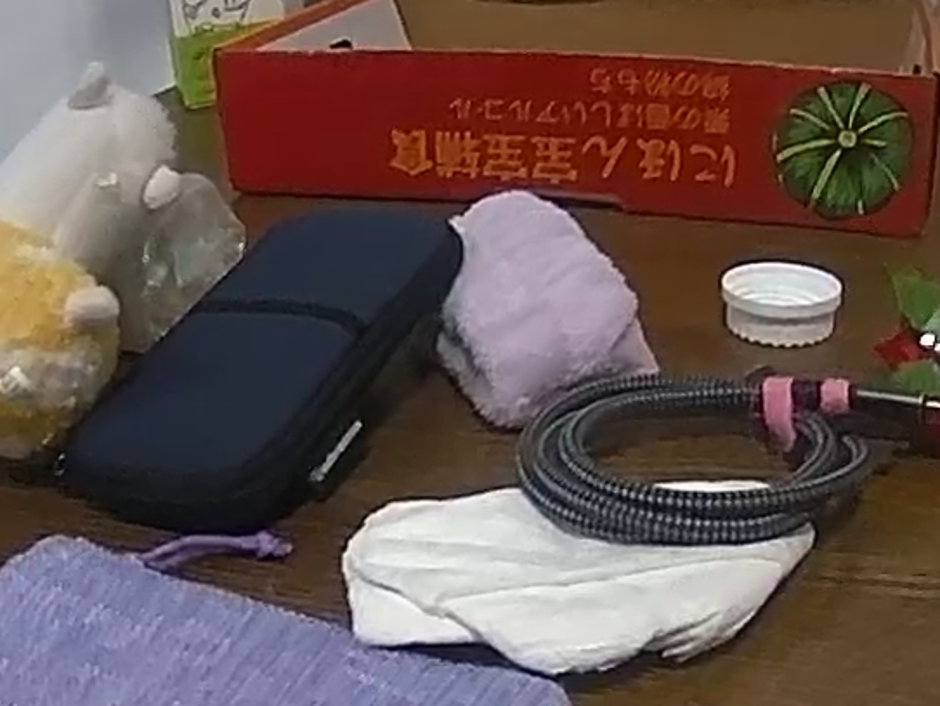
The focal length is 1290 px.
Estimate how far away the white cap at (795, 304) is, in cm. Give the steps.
True span ≈ 3.9 cm
Endpoints: (725, 304), (842, 304)
Span in pixels = 842 - 725 = 117 px
Distance from the camera = focal length · true span / span in pixels = 1290 · 3.9 / 117 = 43.0 cm
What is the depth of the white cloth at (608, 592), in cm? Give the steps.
True span ≈ 9.6 cm
Endpoints: (344, 557), (758, 612)
Span in pixels = √((758 - 344)² + (612 - 557)²) = 418 px
Distance from the camera = focal length · true span / span in pixels = 1290 · 9.6 / 418 = 29.6 cm
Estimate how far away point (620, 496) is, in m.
0.298
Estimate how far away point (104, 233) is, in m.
0.385
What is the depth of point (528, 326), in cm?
36.5
